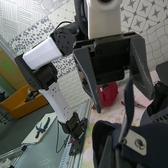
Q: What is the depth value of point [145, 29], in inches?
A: The depth is 24.5 in.
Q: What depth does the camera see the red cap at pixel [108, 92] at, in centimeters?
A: The camera is 61.9 cm from the red cap at pixel [108, 92].
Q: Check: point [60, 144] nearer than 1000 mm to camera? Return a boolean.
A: true
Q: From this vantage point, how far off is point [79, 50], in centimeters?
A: 14.6 cm, roughly.
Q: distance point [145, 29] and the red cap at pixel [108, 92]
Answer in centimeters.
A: ~44.2 cm
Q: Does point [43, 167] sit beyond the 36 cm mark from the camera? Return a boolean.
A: true
